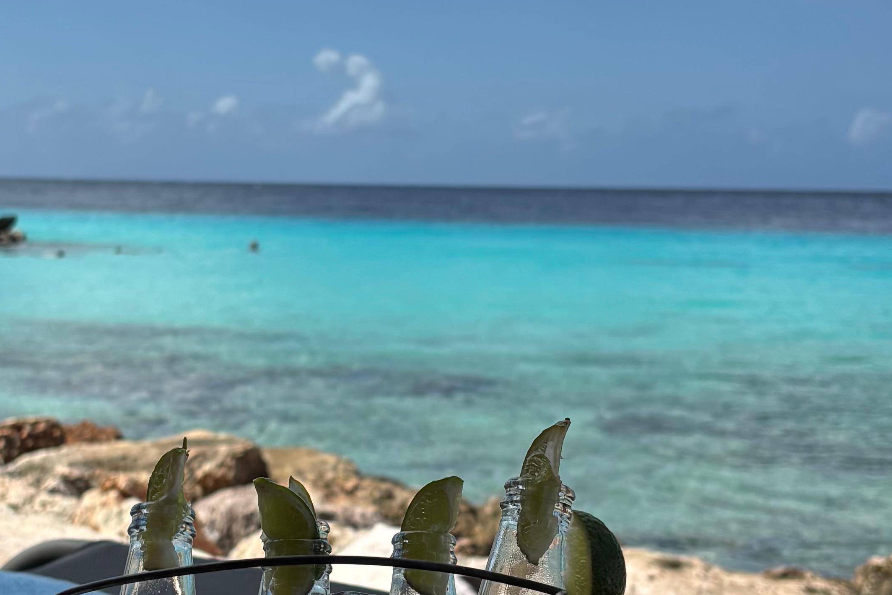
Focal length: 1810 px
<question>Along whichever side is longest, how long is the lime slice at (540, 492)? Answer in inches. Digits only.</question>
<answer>2.0</answer>
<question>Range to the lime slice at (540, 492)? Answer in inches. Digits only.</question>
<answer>23.8</answer>
